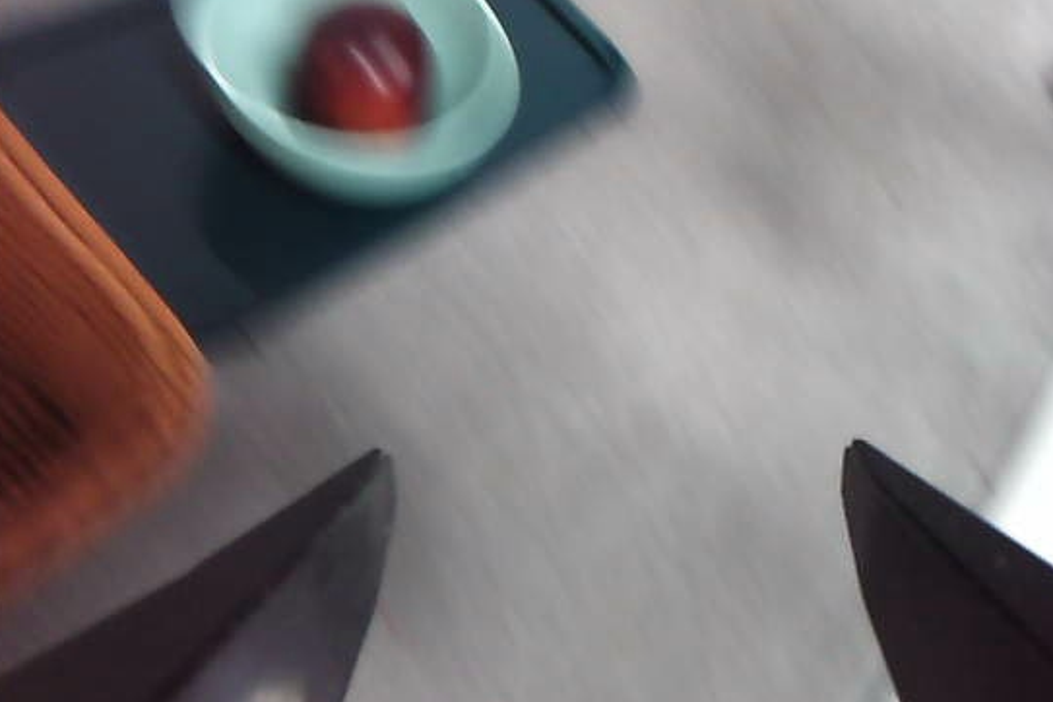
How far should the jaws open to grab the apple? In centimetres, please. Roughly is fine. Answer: 5 centimeters
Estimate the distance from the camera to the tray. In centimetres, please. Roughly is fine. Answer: 36 centimeters
